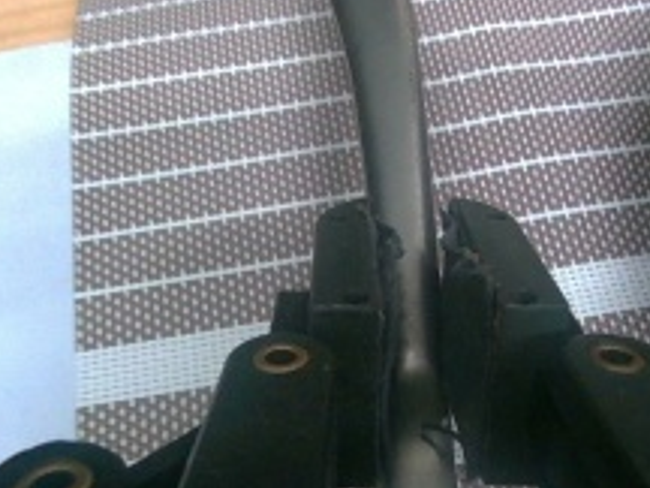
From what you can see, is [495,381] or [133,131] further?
[133,131]

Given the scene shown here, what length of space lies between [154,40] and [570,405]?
13.6 centimetres

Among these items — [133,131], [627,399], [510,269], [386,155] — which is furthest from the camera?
[133,131]

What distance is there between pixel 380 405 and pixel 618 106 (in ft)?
0.35

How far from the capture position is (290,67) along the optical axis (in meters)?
0.16

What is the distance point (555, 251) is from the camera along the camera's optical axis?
0.14 meters

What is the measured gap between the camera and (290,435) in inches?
2.42

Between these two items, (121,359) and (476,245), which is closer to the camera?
(476,245)

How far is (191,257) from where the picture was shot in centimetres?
14.0

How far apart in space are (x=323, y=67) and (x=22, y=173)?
73 millimetres

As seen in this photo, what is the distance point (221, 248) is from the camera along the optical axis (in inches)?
5.53

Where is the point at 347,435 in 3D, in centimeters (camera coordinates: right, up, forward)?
(0.3, -2.3, 7.9)

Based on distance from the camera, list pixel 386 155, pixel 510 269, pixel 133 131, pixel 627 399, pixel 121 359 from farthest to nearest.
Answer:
1. pixel 133 131
2. pixel 121 359
3. pixel 386 155
4. pixel 510 269
5. pixel 627 399

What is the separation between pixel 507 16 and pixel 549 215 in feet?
0.18

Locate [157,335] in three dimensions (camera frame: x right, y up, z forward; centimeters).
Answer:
(-3.4, -1.9, 13.4)

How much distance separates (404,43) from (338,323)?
6.7 centimetres

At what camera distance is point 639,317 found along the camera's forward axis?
130 mm

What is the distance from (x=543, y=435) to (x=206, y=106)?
11.1cm

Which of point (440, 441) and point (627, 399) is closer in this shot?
point (627, 399)

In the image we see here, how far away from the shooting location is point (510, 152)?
14.5 cm

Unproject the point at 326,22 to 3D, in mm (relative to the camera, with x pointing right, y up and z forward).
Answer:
(1, 56, 164)

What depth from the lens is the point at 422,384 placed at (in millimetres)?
92

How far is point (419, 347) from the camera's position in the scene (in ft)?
0.31
